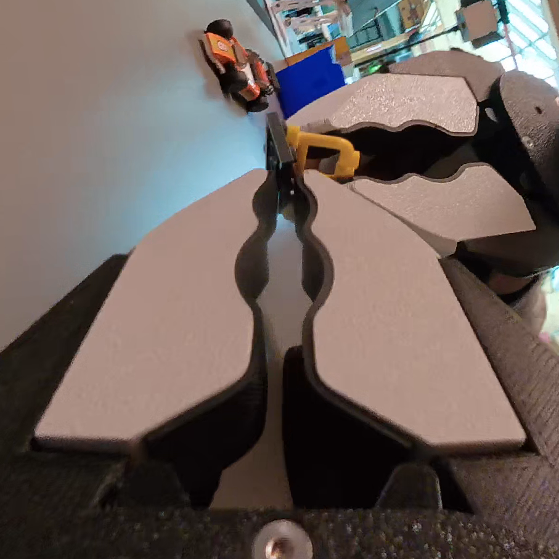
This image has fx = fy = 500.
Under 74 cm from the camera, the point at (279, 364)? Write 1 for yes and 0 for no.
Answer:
1
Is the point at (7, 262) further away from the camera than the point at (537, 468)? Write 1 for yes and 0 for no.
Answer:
1
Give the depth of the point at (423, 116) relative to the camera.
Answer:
16.8 cm
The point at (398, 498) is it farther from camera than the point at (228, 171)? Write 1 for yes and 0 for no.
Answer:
0
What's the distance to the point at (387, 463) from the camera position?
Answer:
7.1 cm
